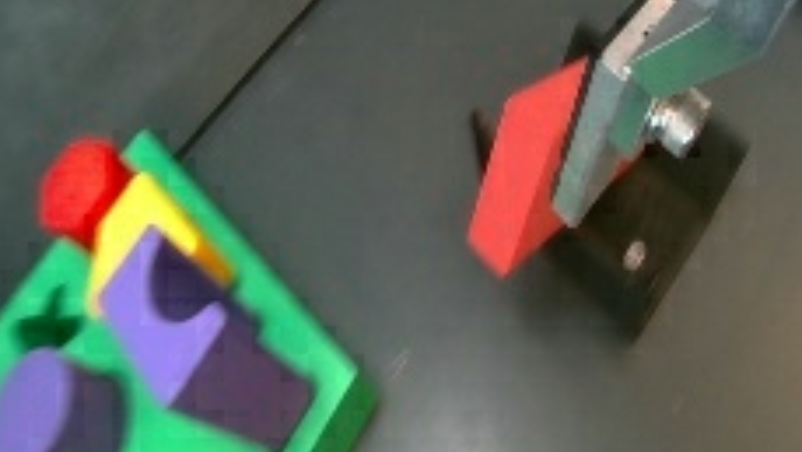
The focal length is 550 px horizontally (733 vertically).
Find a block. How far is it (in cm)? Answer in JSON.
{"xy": [194, 348], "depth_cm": 22.0}
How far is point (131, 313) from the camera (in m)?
0.234
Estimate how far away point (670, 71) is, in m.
0.100
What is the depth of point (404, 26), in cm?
45.6
